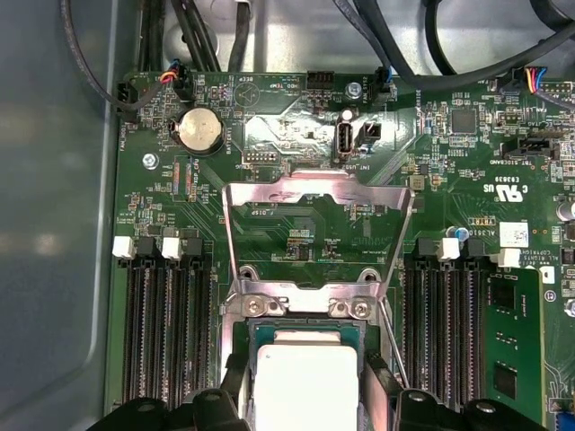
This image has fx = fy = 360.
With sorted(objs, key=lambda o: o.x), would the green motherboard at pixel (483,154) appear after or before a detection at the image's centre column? after
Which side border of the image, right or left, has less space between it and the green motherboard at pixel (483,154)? right
